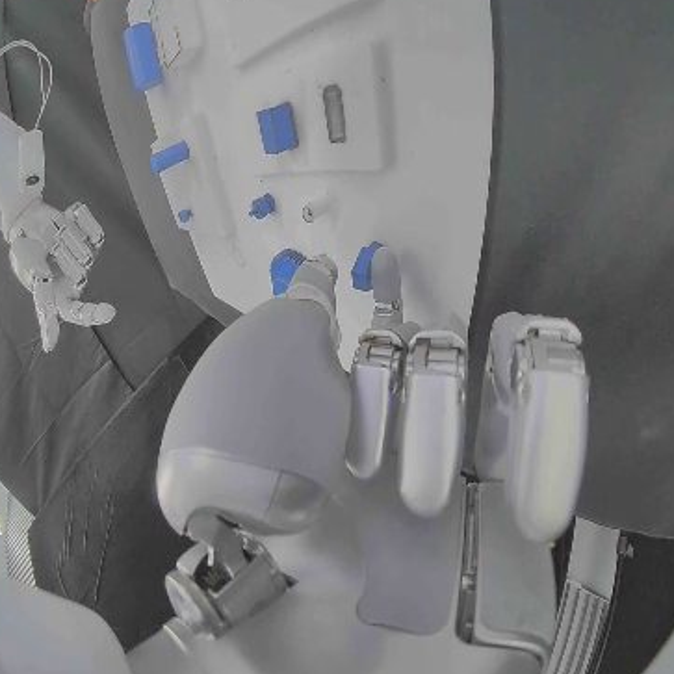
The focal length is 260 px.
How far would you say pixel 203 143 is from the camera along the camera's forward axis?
0.605ft

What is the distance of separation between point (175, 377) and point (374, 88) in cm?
145.9

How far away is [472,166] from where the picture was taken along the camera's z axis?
97 millimetres

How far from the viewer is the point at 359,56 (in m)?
0.088

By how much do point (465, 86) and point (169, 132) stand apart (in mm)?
285

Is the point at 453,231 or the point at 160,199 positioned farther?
the point at 160,199

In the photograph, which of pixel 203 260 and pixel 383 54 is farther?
pixel 203 260

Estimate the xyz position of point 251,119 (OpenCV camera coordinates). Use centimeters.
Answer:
(-6.1, -12.1, 14.3)

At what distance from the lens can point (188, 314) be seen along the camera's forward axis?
4.223ft

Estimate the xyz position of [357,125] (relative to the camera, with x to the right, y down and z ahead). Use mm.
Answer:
(11, -86, 110)

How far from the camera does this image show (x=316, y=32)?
0.095m

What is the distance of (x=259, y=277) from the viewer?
0.892 feet

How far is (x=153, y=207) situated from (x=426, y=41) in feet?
1.797

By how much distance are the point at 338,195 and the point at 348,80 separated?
0.202 ft

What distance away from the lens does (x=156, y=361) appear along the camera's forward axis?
48.19 inches

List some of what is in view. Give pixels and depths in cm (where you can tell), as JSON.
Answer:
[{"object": "board", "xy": [422, 77], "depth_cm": 8.6}, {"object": "peg", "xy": [366, 264]}]

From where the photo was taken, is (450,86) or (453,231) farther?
(453,231)

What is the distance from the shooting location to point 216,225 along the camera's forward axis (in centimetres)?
24.7
